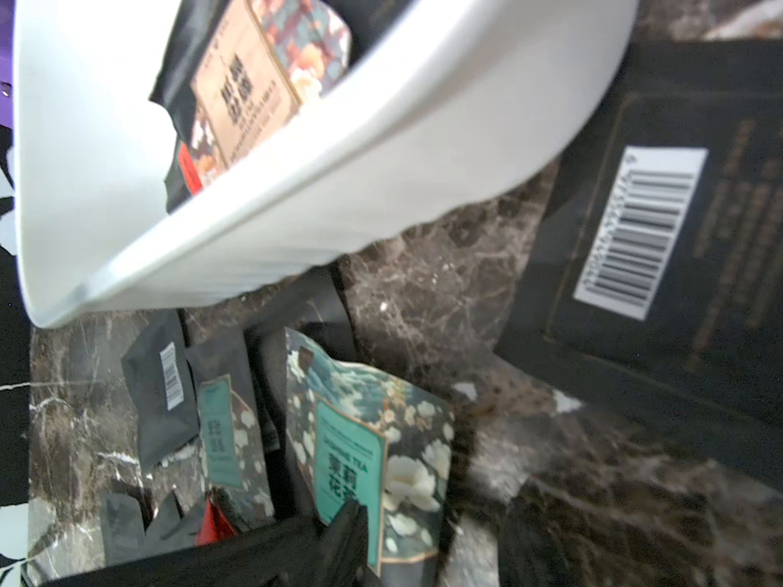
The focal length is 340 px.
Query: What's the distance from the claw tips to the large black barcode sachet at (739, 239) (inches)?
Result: around 3.7 inches
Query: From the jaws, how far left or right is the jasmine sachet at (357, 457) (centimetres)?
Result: 2.3 centimetres left
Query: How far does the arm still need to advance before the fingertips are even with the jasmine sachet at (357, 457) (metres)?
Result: around 0.017 metres
